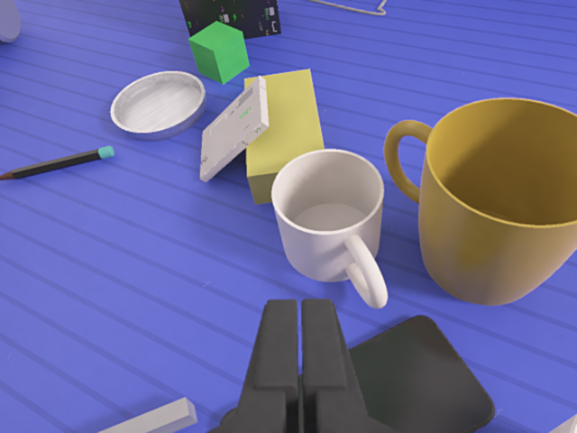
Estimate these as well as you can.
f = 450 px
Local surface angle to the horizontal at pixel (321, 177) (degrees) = 90
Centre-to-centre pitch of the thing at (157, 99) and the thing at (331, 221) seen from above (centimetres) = 23.0
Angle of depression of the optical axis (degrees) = 52
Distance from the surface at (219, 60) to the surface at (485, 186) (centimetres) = 27.7
